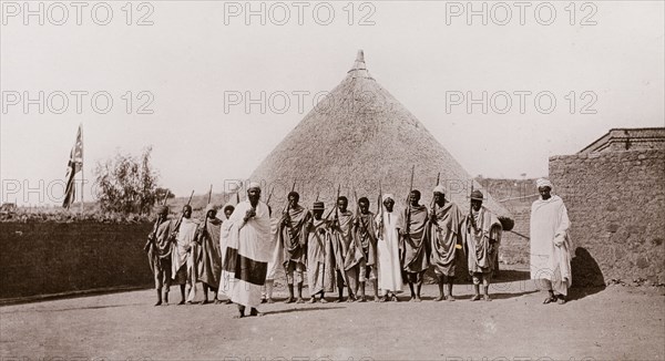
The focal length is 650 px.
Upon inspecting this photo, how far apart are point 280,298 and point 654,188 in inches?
247

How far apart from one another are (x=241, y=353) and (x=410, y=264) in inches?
162

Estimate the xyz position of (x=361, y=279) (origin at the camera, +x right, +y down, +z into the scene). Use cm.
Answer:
(47, 160, 1052)

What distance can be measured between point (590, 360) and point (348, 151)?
8905 mm

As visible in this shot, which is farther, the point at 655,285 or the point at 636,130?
the point at 636,130

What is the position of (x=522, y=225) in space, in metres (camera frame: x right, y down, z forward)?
(7.13, 1.68, 24.52)

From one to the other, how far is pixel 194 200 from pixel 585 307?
35.4 metres

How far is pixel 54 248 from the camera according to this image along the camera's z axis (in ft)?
50.4

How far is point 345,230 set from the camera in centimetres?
1059

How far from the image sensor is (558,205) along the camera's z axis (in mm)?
9227

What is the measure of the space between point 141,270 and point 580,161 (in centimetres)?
1299

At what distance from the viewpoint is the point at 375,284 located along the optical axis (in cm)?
1044

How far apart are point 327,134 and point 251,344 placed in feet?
27.9

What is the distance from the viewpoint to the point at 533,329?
746 centimetres

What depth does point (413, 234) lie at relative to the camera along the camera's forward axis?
1038cm

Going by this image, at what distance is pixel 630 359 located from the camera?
20.7 feet

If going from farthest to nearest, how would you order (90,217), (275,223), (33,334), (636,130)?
(636,130) > (90,217) > (275,223) > (33,334)

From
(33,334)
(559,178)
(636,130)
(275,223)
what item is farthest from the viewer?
(636,130)

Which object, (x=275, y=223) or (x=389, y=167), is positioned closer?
(x=275, y=223)

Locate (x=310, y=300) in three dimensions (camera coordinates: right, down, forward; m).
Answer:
(-0.35, 1.93, 10.51)

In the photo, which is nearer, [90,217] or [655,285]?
[655,285]

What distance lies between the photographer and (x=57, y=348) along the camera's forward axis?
736 cm

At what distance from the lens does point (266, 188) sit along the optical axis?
1461cm
